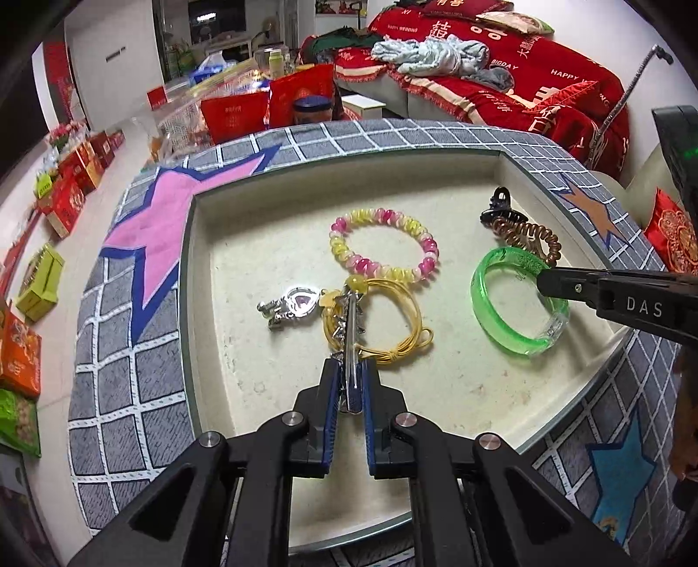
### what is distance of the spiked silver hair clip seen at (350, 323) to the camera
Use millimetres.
137

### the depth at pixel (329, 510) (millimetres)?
96

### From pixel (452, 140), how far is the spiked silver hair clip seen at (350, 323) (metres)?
0.314

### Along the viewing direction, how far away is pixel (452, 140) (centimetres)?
30.3

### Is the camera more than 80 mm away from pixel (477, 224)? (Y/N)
Y

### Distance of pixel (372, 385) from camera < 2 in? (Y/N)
N

